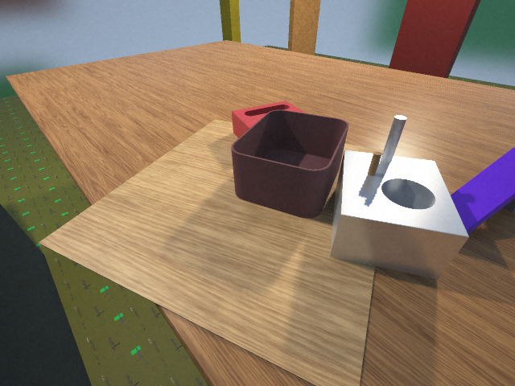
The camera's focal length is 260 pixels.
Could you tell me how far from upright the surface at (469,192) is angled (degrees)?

63

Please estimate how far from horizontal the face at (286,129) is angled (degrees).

90

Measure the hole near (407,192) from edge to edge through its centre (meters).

0.052

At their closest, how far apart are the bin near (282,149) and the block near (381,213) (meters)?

0.006

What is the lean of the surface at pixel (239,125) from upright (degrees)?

1

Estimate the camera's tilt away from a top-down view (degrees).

51

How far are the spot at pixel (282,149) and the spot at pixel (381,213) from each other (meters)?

0.258

